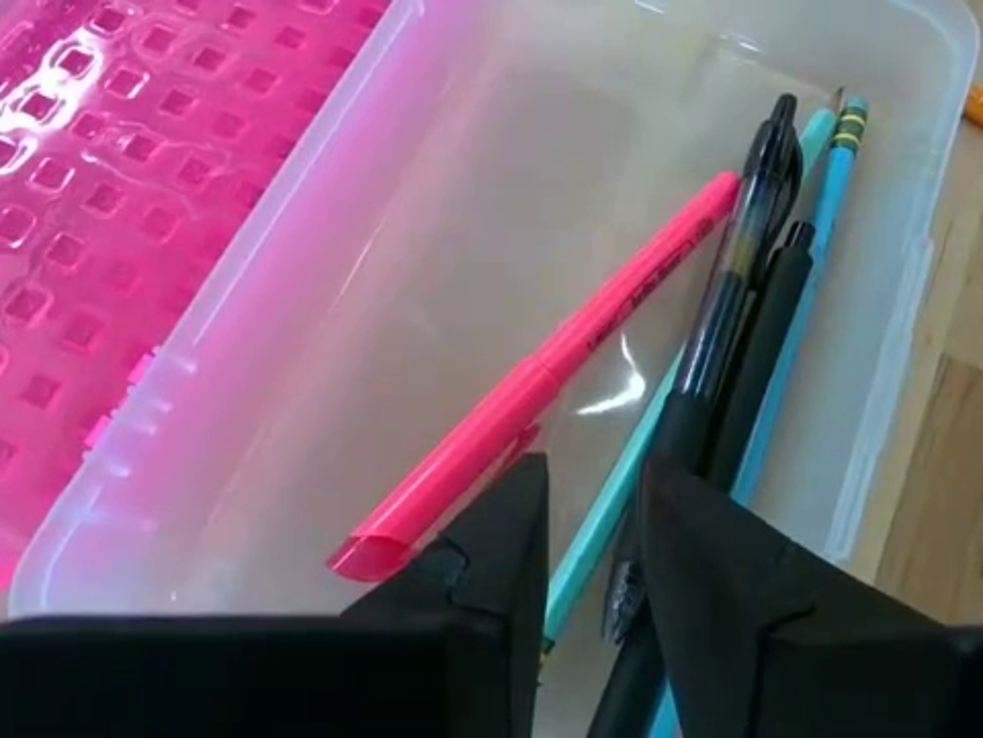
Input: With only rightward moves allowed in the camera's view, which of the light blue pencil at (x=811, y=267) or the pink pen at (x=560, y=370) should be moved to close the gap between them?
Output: the pink pen
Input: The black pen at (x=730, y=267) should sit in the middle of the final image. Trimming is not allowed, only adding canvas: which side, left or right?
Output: right
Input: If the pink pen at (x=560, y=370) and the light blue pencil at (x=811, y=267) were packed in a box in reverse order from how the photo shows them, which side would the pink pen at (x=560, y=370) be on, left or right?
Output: right
